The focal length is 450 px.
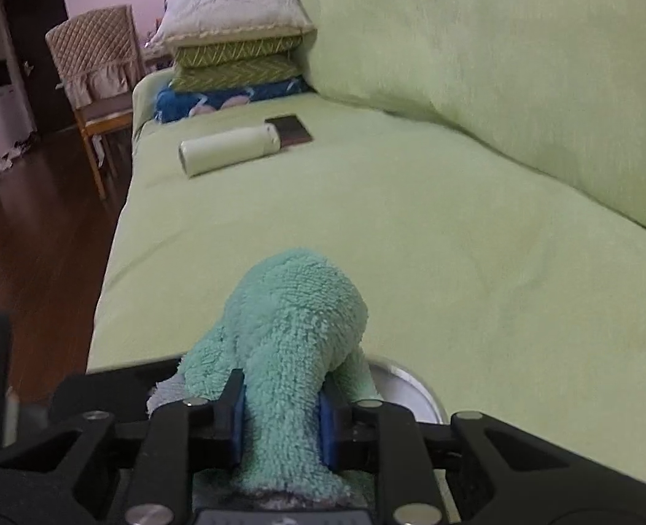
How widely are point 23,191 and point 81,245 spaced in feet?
5.62

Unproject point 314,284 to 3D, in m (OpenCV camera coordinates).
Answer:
(-0.002, 0.006, 0.122)

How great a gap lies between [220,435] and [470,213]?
1.413 feet

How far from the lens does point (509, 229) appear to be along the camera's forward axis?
16.87 inches

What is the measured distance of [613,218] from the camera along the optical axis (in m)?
0.42

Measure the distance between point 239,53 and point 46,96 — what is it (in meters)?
4.36

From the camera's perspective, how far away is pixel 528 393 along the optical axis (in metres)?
0.26

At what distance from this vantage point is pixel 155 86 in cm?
145.0

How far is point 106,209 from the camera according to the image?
2327mm

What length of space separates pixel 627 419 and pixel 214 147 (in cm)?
73.0

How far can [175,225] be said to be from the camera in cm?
56.8

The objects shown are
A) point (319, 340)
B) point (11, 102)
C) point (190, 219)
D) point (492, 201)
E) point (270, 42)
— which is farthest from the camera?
point (11, 102)

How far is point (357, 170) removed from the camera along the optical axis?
2.062 ft

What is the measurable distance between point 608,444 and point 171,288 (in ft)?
1.28

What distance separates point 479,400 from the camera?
0.26m

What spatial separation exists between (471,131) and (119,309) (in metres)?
0.58

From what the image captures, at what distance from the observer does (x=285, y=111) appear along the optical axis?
1124 millimetres

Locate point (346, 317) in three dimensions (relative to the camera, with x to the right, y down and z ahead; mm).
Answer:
(6, 15, 122)

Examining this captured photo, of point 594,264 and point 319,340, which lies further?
point 594,264

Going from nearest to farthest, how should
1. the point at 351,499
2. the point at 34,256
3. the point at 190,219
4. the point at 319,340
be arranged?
the point at 351,499 → the point at 319,340 → the point at 190,219 → the point at 34,256

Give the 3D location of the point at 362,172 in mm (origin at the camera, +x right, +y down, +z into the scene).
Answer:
(55, -123, 618)

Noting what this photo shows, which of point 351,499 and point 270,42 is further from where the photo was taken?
point 270,42

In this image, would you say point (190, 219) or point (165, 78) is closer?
point (190, 219)
